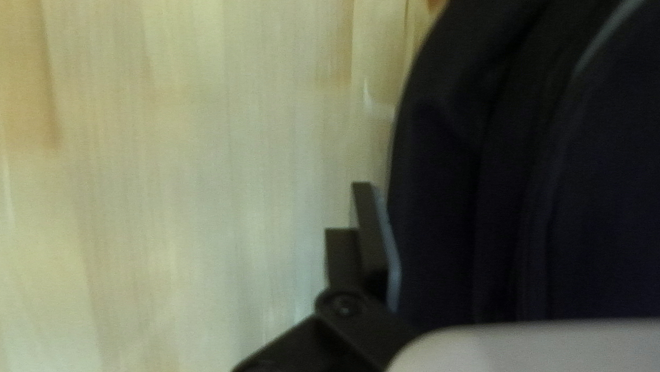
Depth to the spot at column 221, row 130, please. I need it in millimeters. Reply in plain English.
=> Looking through the camera, the spot at column 221, row 130 is about 198 millimeters away.
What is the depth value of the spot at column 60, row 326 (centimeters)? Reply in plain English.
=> The spot at column 60, row 326 is at a depth of 18.3 centimeters.
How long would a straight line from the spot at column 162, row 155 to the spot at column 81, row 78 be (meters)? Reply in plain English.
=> The real-world distance between the spot at column 162, row 155 and the spot at column 81, row 78 is approximately 0.036 meters.
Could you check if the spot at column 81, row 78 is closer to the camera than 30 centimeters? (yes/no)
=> Yes
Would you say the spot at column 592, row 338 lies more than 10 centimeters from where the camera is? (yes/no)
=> No
